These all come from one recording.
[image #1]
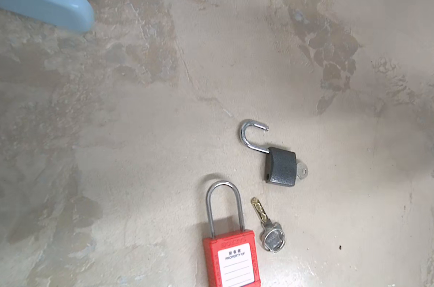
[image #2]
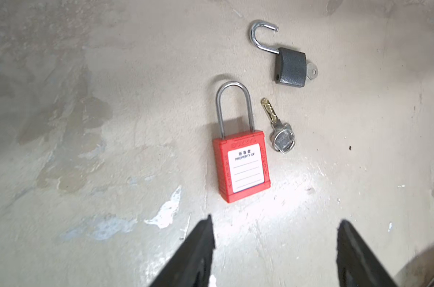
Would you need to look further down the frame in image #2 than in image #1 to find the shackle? no
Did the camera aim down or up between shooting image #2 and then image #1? up
